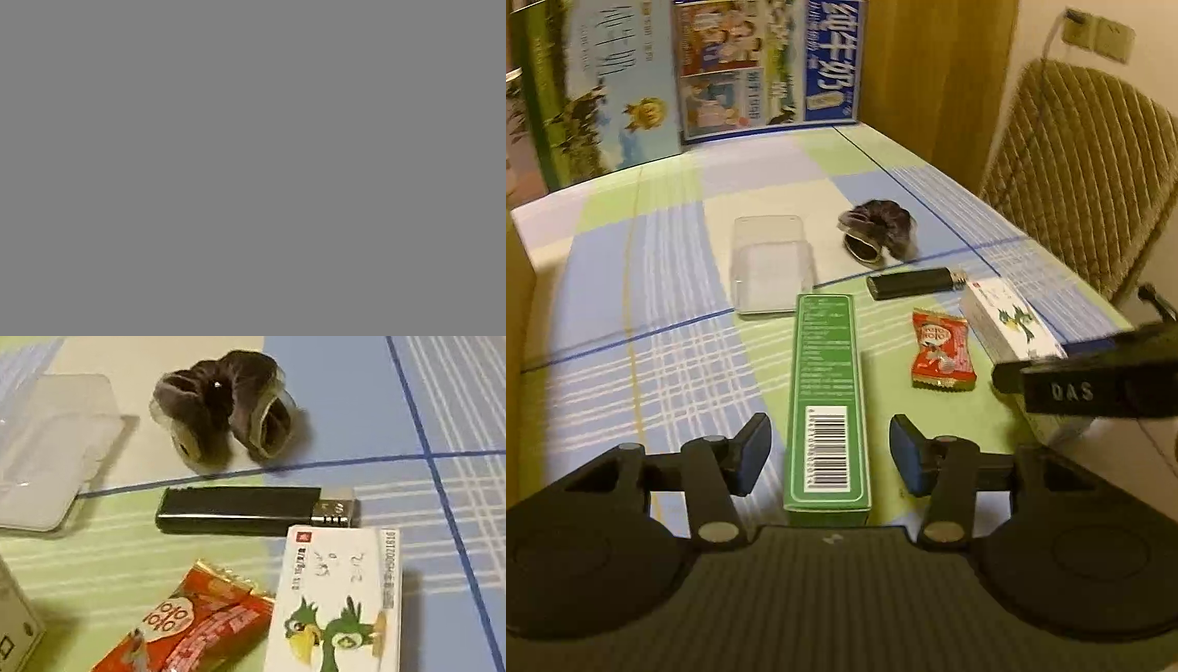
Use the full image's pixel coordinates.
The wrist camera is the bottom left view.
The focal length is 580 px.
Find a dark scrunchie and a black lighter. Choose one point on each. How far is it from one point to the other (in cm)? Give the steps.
Dark scrunchie: at (222, 410), depth ≈ 24.9 cm
Black lighter: at (254, 511), depth ≈ 23.4 cm
Gap in the image plane ≈ 5.1 cm
Depth gap = 24.9 − 23.4 = 1.5 cm
Straight-line distance = √(gap in the image plane² + depth gap²) = √(5.1² + 1.5²) = 5.3 cm
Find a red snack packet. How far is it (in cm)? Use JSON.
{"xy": [177, 649], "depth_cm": 18.7}
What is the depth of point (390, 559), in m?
0.170
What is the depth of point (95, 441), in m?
0.281
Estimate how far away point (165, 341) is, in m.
0.342
